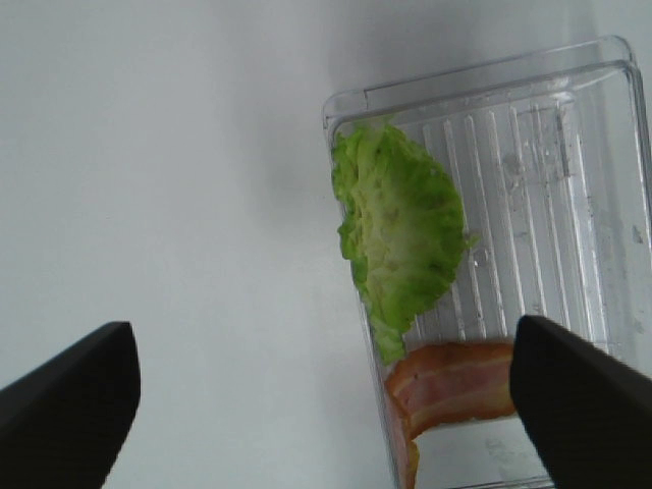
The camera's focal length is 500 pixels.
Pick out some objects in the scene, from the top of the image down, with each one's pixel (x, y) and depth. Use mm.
- clear plastic tray: [546, 154], 263 mm
- green lettuce leaf: [402, 237], 264 mm
- bacon slice: [436, 384], 276 mm

